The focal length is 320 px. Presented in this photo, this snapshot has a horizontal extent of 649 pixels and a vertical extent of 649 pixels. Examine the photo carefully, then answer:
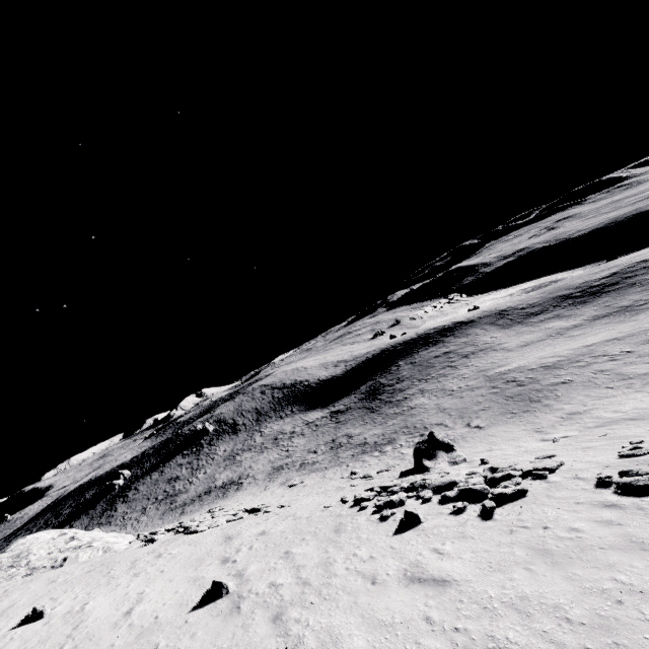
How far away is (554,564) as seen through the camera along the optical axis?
24.0ft

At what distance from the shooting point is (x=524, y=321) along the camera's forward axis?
5759cm

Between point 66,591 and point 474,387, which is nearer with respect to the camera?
point 66,591

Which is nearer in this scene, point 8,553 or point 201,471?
point 8,553

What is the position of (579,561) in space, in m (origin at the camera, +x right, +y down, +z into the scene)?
(5.64, 5.24, 7.18)

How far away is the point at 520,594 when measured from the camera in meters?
6.75

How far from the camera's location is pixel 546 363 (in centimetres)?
3359

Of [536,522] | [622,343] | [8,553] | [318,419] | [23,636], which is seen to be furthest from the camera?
[318,419]

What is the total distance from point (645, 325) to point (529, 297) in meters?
38.9

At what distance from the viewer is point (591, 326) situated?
138 feet

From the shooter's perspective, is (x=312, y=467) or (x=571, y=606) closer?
(x=571, y=606)

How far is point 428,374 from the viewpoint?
173ft

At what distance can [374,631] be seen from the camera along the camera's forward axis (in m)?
6.90

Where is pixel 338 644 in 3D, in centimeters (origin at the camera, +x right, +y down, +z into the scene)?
(29, 673, 682)

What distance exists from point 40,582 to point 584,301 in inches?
2731

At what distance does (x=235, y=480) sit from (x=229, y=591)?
160ft

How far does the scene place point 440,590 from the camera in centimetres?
756

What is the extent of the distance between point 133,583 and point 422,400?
3605 cm

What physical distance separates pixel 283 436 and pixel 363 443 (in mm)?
31398

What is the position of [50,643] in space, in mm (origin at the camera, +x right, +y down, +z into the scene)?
(-8486, 9867, 10039)

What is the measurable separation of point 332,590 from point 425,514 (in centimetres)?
491

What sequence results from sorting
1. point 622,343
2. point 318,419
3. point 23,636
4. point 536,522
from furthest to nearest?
point 318,419, point 622,343, point 23,636, point 536,522

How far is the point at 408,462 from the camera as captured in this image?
1032 inches
